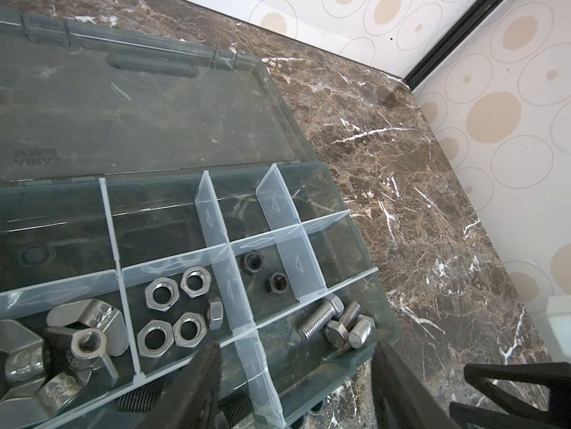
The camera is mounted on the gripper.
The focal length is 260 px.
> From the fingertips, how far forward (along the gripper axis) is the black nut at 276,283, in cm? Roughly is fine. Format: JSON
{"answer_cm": 15}
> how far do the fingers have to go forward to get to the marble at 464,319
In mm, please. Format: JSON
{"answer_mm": 217}
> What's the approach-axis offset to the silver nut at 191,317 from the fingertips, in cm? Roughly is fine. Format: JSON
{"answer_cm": 9}
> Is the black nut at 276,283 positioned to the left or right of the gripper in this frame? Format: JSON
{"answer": "left"}
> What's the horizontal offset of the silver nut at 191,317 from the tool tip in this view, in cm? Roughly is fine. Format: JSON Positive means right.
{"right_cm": -8}
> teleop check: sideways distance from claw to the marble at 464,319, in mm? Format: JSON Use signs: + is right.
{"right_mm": 258}
